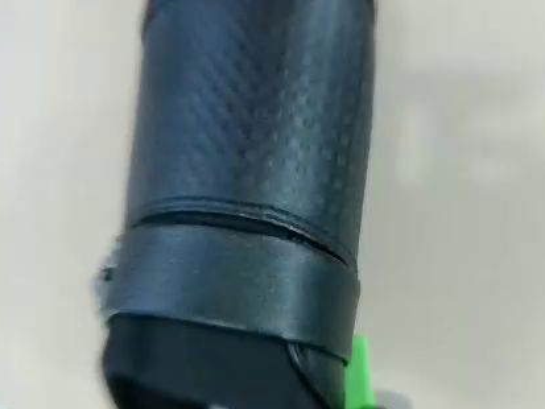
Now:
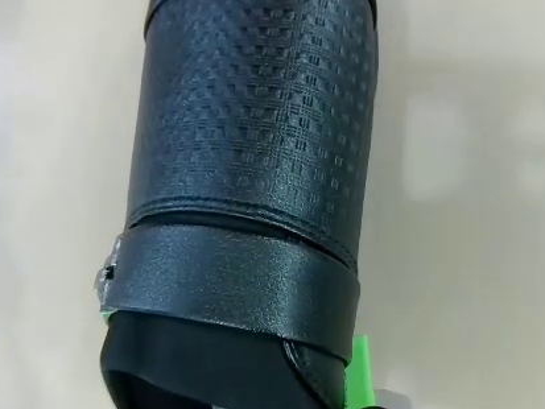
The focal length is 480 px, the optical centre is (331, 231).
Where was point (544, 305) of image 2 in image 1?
[422, 207]
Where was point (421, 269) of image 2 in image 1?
hidden
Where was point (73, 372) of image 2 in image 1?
[17, 302]
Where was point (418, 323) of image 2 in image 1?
hidden
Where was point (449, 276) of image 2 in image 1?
hidden
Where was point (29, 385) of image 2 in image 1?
out of view
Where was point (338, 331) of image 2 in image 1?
on the gripper
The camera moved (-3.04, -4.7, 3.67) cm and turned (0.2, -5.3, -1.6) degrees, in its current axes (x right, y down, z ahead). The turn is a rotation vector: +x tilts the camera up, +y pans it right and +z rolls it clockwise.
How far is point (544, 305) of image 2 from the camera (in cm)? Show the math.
Match in image 1: (422, 207)
Lens distortion: too large to triangulate
Estimated depth ≈ 21.7 cm
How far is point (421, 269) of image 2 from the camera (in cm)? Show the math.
Match in image 1: hidden, so can't triangulate
Estimated depth ≈ 22.3 cm
